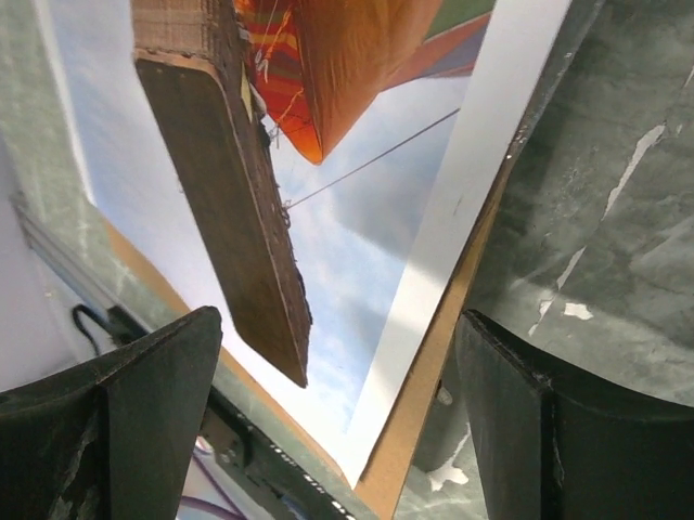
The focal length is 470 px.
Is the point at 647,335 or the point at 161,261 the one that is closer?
the point at 647,335

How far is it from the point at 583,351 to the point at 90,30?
291 mm

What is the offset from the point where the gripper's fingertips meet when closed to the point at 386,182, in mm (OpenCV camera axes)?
(17, -46, 19)

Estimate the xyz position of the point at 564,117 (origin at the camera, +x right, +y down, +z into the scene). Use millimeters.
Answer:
(60, -40, 128)

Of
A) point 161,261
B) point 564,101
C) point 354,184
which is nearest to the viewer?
point 564,101

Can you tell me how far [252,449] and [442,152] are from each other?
33.4 cm

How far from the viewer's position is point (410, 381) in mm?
207

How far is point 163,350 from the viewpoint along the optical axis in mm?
105

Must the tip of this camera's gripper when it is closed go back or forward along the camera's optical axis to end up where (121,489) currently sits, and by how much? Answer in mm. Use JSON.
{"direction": "back", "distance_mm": 62}

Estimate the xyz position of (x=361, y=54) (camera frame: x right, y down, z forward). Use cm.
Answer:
(0.5, -6.6, 15.1)

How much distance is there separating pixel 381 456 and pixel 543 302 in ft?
0.444

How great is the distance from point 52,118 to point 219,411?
0.877 ft

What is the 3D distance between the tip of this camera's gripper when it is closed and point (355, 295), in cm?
5.9

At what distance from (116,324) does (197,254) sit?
20.8 cm

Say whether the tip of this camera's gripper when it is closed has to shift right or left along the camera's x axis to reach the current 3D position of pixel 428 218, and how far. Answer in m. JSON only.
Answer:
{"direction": "right", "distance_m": 0.032}

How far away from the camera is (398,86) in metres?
0.148

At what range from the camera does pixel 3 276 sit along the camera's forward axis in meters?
0.572

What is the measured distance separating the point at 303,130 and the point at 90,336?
0.492 meters

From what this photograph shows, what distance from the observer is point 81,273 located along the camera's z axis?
1.627ft

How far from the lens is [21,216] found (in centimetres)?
54.2

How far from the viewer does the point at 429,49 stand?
0.136m

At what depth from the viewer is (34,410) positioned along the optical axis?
6.8 cm

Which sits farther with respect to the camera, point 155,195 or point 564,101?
point 155,195

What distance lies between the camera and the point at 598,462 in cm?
6.1

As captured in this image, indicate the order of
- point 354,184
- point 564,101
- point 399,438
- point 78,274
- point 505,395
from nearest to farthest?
point 505,395 < point 564,101 < point 354,184 < point 399,438 < point 78,274

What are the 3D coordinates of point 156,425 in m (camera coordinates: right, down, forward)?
(-0.041, 0.036, 0.102)

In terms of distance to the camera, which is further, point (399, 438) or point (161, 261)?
point (161, 261)
